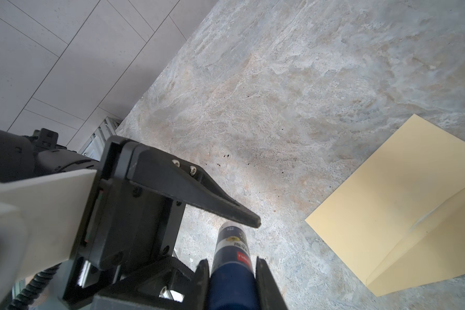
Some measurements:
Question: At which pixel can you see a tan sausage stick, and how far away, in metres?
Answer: I don't see a tan sausage stick.

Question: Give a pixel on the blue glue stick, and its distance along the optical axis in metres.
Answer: (232, 245), 0.104 metres

